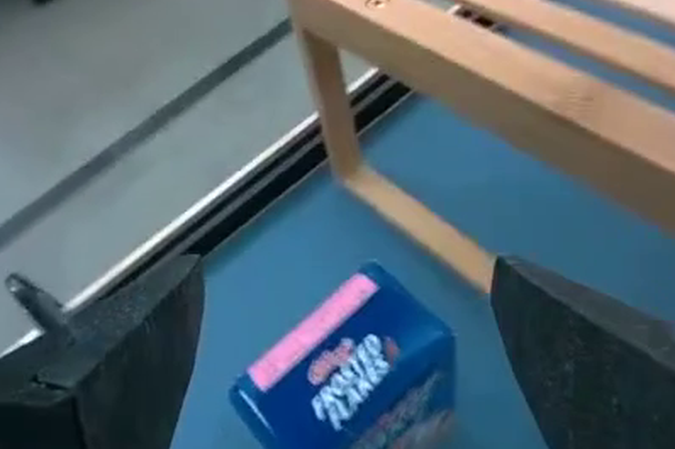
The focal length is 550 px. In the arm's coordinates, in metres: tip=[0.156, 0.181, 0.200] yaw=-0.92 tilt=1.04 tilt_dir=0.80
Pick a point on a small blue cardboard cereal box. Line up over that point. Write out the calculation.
Small blue cardboard cereal box: pixel (341, 399)
Where the gripper would land: (401, 421)
Error right in the image ~ -0.018 m
Error up in the image ~ 0.003 m
Image right, in the arm's axes = (cos(yaw), sin(yaw)) = (cos(-0.92), sin(-0.92)) = (0.606, -0.796)
Image up, in the arm's axes = (-sin(yaw), cos(yaw)) = (0.796, 0.606)
Move = error right * image right + error up * image up = -0.018 * (0.606, -0.796) + 0.003 * (0.796, 0.606) = (-0.009, 0.016) m
Goal = tip + move = (0.156, 0.181) + (-0.009, 0.016) = (0.147, 0.197) m
Length of the move = sqrt((-0.009)**2 + 0.016**2) = 0.018 m
Lined up before moving (within 0.02 m)? 0.018 < 0.02, so yes
